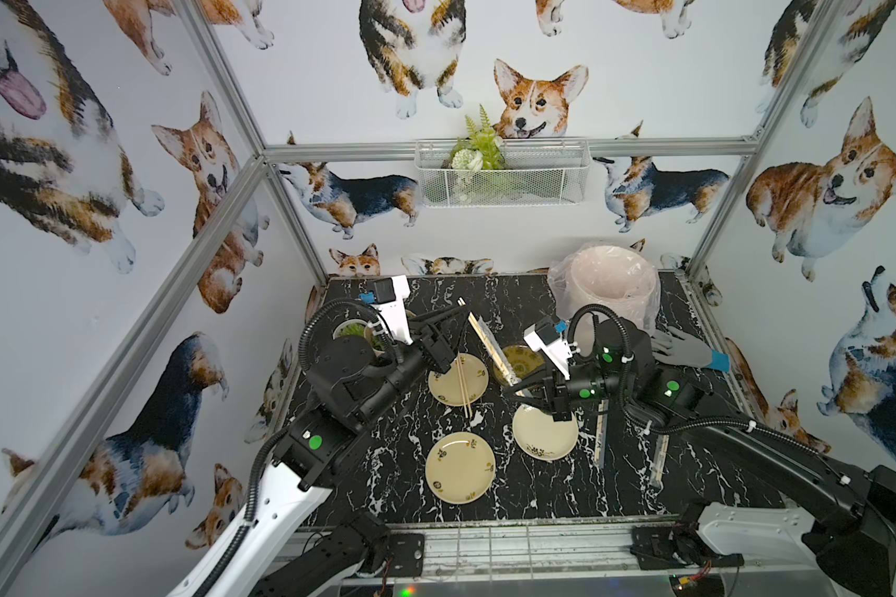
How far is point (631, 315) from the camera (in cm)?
83.2
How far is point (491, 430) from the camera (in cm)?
92.1
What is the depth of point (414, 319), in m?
0.561
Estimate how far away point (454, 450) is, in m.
0.886
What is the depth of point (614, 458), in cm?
87.5
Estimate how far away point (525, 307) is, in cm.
116.2
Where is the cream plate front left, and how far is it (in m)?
(459, 464), 0.857 m
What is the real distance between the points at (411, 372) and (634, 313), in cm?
52.5
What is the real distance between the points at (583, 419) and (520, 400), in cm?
37.3
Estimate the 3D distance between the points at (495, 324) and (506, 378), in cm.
50.8
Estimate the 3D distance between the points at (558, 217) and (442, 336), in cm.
72.6
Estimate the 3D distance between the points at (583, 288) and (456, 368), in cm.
37.9
